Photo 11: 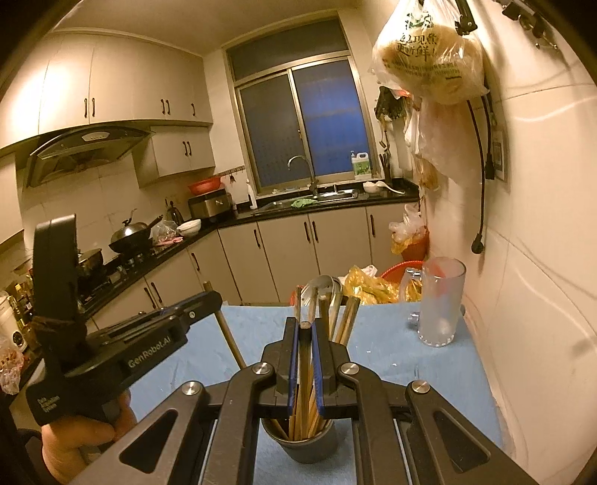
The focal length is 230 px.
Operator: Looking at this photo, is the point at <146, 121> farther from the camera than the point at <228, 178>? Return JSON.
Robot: {"value": false}
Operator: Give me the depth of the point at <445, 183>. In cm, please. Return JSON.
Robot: {"value_cm": 71.3}
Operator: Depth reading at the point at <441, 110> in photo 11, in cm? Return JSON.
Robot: {"value_cm": 39.1}
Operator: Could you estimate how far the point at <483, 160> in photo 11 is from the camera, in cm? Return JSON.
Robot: {"value_cm": 36.7}
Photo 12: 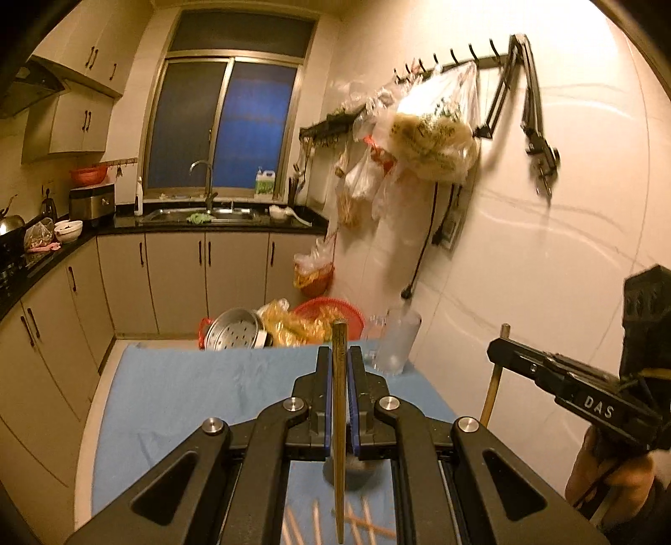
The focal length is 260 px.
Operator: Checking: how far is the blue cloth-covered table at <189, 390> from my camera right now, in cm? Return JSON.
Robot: {"value_cm": 41.1}
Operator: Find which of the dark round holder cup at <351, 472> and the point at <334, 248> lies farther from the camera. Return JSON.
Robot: {"value": "point at <334, 248>"}
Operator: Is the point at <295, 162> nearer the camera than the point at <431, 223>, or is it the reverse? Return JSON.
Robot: {"value": "point at <431, 223>"}
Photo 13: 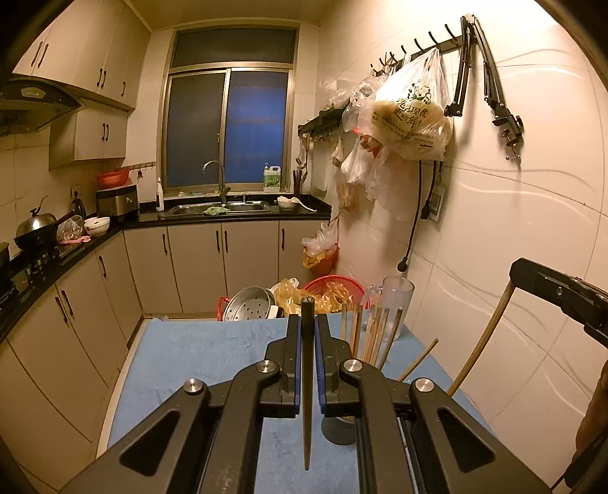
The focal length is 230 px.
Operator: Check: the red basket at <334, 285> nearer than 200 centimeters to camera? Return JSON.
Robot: {"value": true}
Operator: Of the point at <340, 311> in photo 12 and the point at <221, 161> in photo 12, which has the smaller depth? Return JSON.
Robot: {"value": "point at <340, 311> in photo 12"}
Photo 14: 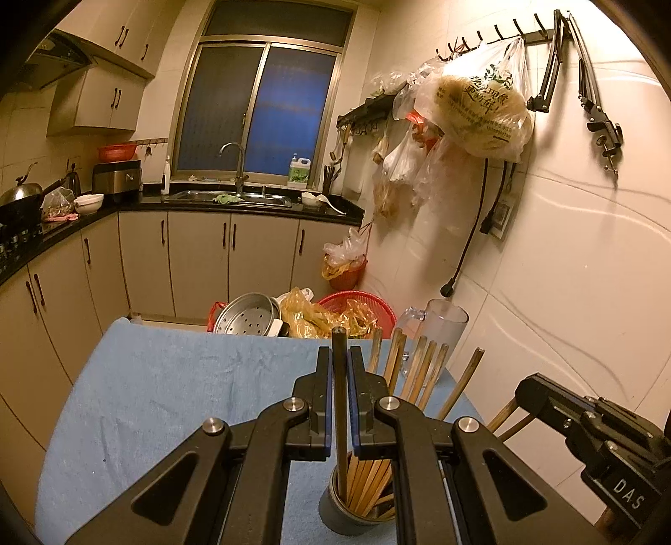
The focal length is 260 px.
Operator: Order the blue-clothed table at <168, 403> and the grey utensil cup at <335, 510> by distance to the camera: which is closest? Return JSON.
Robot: {"value": "grey utensil cup"}
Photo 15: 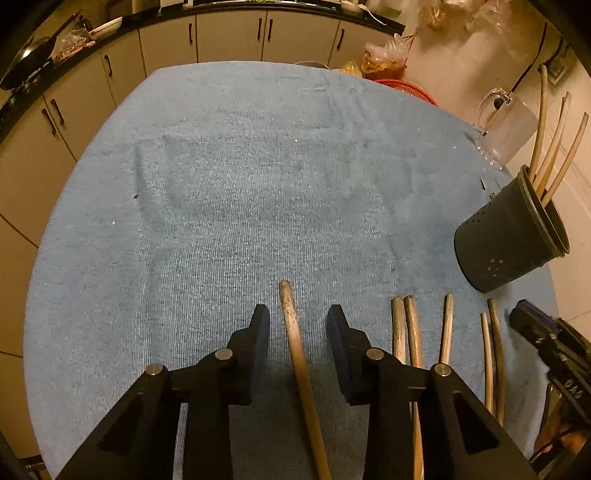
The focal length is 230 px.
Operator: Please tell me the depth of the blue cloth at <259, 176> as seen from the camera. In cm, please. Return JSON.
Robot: {"value_cm": 17.1}
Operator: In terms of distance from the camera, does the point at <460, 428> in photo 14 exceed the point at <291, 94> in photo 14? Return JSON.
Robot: {"value": false}
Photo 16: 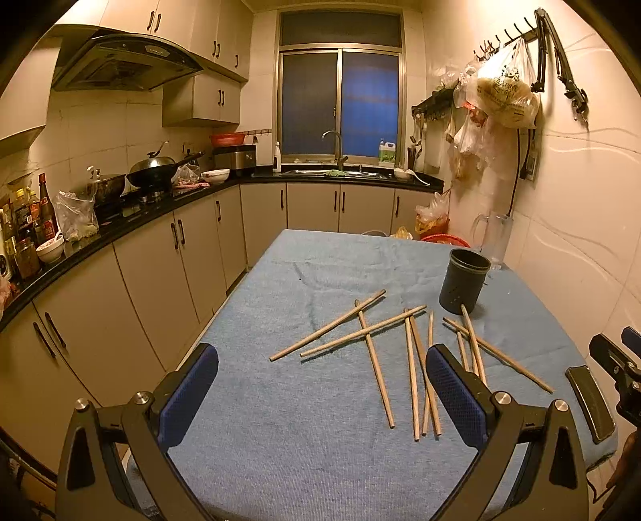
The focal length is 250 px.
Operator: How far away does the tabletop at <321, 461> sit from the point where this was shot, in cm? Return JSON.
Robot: {"value_cm": 18.6}
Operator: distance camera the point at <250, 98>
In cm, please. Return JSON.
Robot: {"value_cm": 174.6}
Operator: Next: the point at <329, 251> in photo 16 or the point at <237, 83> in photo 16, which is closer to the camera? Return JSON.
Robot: {"value": "point at <329, 251> in photo 16"}
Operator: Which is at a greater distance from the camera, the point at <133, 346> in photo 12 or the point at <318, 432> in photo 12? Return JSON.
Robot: {"value": "point at <133, 346> in photo 12"}
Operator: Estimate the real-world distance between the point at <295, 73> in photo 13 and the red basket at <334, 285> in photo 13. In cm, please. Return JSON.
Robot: {"value_cm": 179.5}
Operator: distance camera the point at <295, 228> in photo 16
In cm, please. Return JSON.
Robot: {"value_cm": 174.1}
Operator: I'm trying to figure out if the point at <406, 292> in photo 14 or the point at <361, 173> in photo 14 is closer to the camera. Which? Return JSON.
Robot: {"value": "point at <406, 292> in photo 14"}
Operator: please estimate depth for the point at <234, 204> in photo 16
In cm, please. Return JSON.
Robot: {"value_cm": 159.3}
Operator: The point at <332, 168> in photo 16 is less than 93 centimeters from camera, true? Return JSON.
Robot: {"value": false}
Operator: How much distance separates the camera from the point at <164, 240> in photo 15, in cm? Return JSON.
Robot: {"value_cm": 13.5}
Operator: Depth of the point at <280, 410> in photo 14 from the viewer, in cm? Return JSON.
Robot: {"value_cm": 7.7}
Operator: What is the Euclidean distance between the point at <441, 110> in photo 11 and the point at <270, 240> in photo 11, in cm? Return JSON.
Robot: {"value_cm": 132.8}
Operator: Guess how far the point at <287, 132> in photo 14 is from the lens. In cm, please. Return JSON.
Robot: {"value_cm": 160.5}
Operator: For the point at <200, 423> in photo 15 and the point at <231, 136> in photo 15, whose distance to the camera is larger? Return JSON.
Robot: {"value": "point at <231, 136> in photo 15"}
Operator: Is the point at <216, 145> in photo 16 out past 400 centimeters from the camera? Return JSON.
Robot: {"value": false}
